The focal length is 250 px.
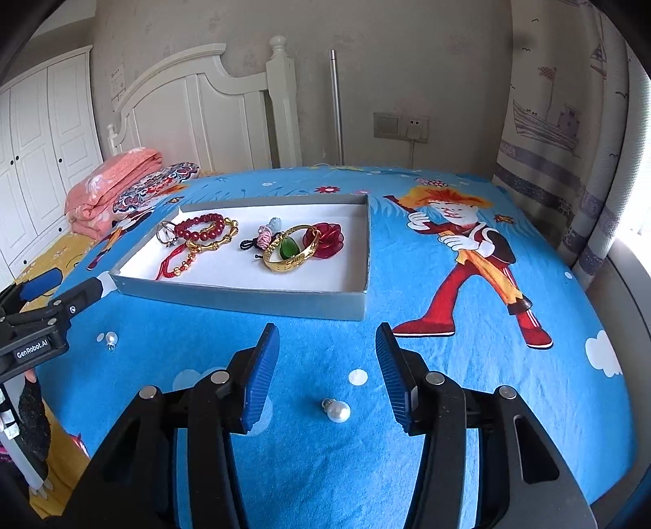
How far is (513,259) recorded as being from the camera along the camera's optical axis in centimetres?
23.7

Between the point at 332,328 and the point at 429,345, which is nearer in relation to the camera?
the point at 429,345

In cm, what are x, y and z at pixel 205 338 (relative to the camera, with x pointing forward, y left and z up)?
(18.9, 10.3, -5.8)

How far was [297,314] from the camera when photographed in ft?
0.65

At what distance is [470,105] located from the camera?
1.806 feet

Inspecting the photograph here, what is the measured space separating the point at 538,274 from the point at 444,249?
12.4 centimetres

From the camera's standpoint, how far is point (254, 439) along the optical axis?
0.12 m

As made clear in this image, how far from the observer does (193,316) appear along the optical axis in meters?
0.21

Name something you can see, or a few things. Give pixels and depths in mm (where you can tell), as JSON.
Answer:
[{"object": "dark red bead bracelet", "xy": [199, 228]}, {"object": "gold bangle", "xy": [291, 256]}, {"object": "grey box lid", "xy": [244, 299], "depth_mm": 194}, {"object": "red flower", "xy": [326, 240], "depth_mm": 250}]

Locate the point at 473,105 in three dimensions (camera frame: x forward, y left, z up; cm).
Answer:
(54.6, -44.4, 49.7)

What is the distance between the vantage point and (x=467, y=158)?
659mm

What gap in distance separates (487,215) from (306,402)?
35.5 cm

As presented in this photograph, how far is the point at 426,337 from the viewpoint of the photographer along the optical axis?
0.18 meters

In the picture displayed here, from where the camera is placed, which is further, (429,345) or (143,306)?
(143,306)

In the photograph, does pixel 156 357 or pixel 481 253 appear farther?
pixel 481 253

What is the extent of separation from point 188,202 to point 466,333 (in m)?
0.51

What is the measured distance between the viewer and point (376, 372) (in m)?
0.16

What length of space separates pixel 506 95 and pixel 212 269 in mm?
878
